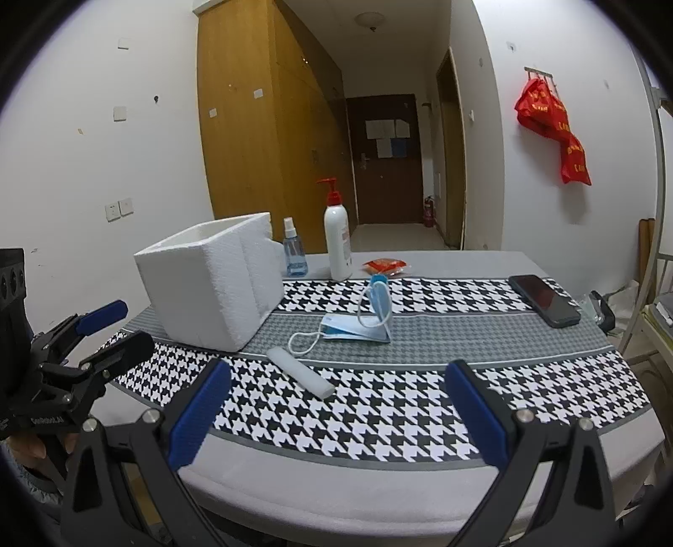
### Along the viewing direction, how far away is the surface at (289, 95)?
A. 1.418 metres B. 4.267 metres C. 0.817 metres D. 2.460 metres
A. 1.418 metres

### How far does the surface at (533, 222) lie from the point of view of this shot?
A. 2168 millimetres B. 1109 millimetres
B. 1109 millimetres

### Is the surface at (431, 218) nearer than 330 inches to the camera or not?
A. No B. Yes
B. Yes

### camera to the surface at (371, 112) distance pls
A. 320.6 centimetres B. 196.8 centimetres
A. 320.6 centimetres

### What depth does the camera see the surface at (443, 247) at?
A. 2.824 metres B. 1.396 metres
A. 2.824 metres

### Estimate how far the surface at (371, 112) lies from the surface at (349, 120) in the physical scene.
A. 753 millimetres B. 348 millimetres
B. 348 millimetres

